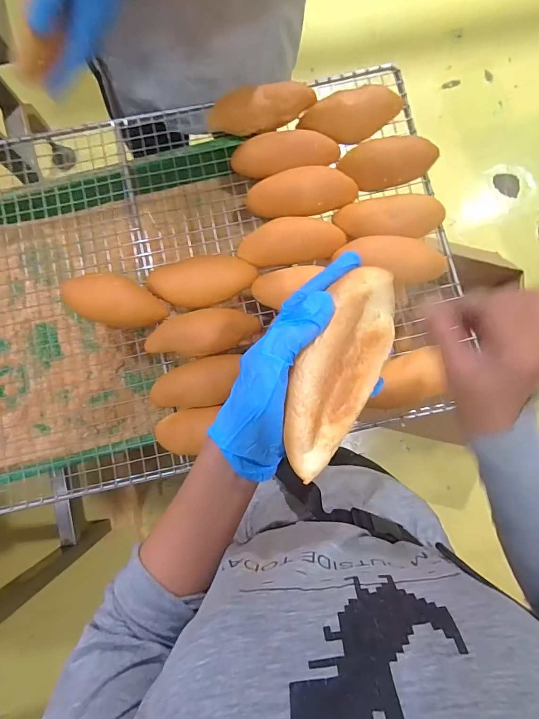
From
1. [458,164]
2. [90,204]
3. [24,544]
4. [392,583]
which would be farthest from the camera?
[458,164]

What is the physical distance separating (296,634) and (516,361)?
20.5 cm

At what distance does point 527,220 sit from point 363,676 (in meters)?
1.756

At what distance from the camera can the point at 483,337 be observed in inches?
9.70

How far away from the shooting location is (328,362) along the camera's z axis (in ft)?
0.809

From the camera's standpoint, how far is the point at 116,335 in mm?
618

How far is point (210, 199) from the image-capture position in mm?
639

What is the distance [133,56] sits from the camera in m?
0.564

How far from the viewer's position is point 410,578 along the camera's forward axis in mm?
245

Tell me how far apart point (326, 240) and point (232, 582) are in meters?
0.435

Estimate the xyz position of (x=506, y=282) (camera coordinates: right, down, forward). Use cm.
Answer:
(75.9, -24.6, 120.8)

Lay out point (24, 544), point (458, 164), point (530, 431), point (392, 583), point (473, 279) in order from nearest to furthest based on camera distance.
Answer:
point (392, 583), point (530, 431), point (473, 279), point (24, 544), point (458, 164)

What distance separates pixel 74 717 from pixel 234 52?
0.763 metres

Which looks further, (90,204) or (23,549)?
(23,549)

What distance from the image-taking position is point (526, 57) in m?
1.568

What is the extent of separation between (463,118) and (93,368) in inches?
66.88

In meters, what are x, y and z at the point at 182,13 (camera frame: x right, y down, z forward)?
(-0.119, -0.474, 0.518)

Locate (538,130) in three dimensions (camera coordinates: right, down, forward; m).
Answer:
(1.173, -0.997, 1.641)

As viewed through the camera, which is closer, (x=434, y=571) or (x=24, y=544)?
(x=434, y=571)

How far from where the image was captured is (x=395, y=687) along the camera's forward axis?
175 mm

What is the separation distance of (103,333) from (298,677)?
558mm

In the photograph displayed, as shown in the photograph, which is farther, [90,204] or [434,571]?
[90,204]

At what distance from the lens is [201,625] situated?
217mm
